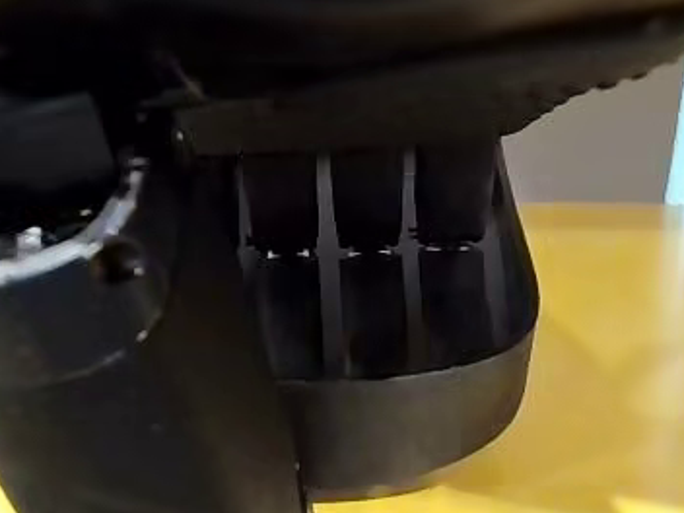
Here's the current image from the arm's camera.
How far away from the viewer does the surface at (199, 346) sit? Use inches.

The camera is 2.6 inches from the surface at (199, 346).

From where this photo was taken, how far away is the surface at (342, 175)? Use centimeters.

About 9.3 centimeters.

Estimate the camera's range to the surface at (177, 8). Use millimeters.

I'd estimate 52 millimeters.

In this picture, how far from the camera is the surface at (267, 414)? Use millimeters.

I'd estimate 75 millimeters.

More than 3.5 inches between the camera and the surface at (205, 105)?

No.

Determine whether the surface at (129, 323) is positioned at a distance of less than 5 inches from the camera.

Yes.

